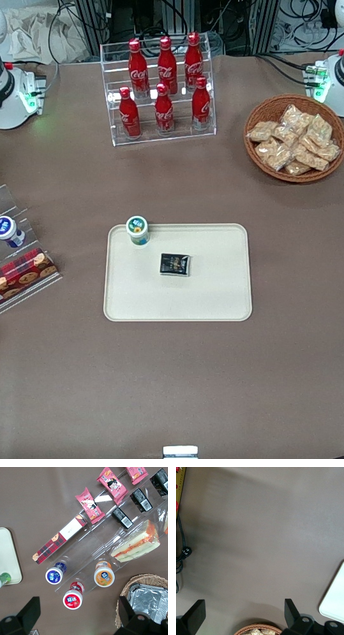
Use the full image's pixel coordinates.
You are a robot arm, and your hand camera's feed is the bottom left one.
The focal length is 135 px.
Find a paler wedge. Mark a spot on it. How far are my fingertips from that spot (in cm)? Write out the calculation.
Where the fingertips would meet: pixel (80, 597), depth ≈ 15.5 cm
Paler wedge: pixel (137, 542), depth ≈ 33.7 cm
Ahead = object depth - fingertip depth = 33.7 - 15.5 = 18.2 cm
Right of the fingertips ≈ 13.1 cm
Down from the fingertips ≈ -7.5 cm
Total distance = sqrt(ahead^2 + right^2 + down^2) = sqrt(18.2^2 + 13.1^2 + (-7.5)^2) = 23.6 cm
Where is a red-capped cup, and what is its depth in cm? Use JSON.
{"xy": [72, 599], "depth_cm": 38.3}
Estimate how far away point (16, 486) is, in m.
0.560
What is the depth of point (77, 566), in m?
0.601
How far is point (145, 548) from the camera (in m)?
0.334
